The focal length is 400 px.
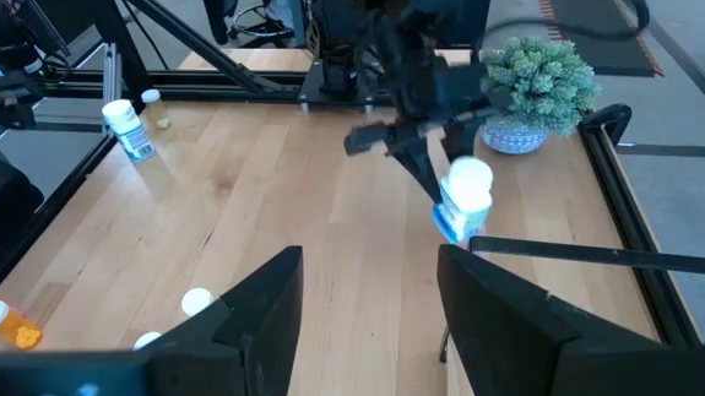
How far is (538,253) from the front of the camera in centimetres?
23.5

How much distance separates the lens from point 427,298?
41.0cm

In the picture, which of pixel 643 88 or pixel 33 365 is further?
pixel 643 88

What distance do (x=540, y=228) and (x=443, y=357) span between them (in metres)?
0.202

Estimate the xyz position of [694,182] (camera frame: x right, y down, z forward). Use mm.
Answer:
(1408, -66, 1647)

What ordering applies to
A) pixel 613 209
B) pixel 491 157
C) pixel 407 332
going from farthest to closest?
pixel 491 157 > pixel 613 209 > pixel 407 332

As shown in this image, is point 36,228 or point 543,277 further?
point 36,228

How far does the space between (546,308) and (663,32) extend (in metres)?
3.277

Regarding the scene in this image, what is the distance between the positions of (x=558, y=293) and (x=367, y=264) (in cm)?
19.9

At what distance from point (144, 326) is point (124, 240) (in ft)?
0.433

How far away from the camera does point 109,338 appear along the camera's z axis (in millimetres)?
395

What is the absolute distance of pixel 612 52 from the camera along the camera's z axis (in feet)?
7.835

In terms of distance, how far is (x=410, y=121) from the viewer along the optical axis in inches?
15.63

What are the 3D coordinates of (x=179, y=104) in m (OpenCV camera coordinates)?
(-0.305, -0.164, 0.683)

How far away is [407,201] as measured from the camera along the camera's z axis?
506mm

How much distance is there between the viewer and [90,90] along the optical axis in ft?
2.285

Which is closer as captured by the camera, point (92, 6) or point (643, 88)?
point (92, 6)

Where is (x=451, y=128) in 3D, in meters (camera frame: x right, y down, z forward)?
(0.106, -0.075, 0.427)

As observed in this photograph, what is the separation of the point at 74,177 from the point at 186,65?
0.298m

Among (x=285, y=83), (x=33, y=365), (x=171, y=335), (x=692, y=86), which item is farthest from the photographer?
(x=692, y=86)

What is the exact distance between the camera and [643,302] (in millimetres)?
391

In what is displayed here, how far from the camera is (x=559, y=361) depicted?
2.43 inches

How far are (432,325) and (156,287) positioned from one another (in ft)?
0.997
